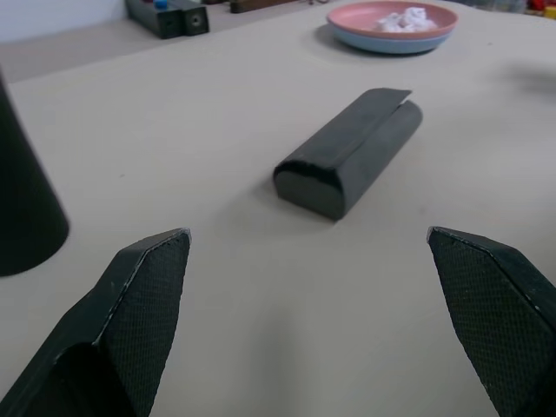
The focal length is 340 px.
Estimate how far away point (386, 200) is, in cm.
25.3
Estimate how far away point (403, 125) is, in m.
0.292
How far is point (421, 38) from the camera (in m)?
0.462
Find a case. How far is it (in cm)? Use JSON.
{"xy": [348, 155], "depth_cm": 23.3}
